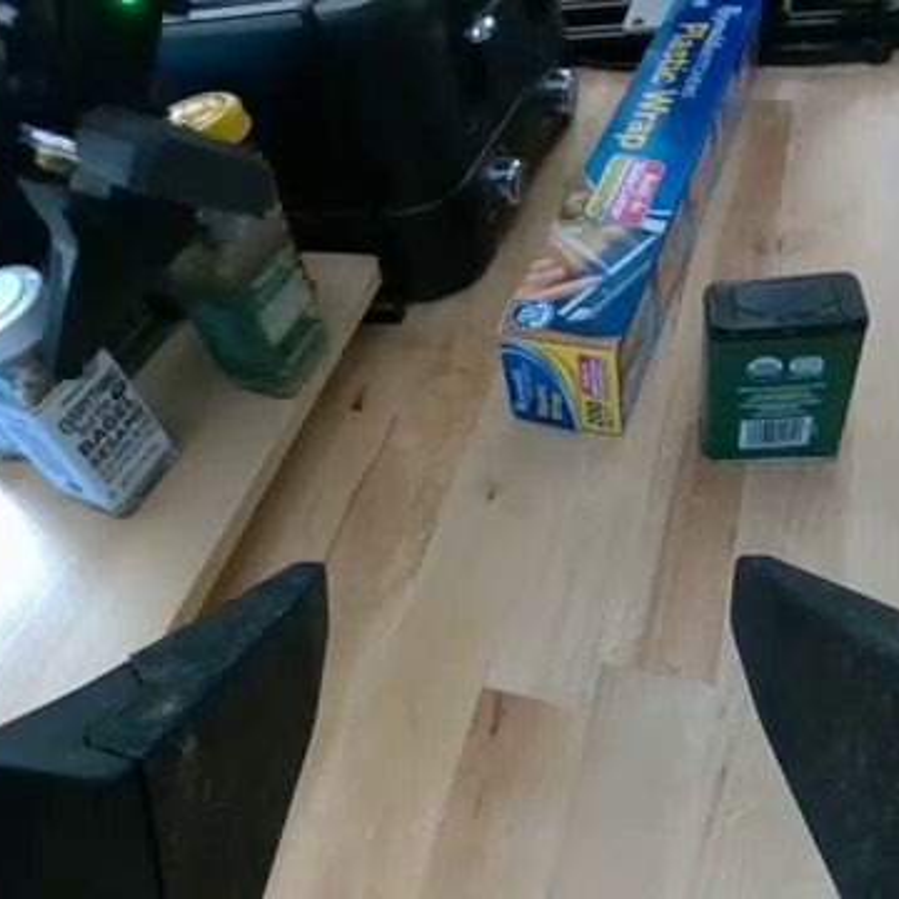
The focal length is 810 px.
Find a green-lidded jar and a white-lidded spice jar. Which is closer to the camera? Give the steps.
Green-lidded jar: at (782, 323), depth ≈ 30.4 cm
White-lidded spice jar: at (88, 435), depth ≈ 34.2 cm
Compare the depths: 30.4 < 34.2
Answer: green-lidded jar
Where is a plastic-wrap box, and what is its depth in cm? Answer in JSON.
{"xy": [588, 313], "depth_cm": 36.4}
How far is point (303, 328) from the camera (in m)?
0.38
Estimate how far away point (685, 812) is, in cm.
28.0
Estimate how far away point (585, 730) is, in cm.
30.5
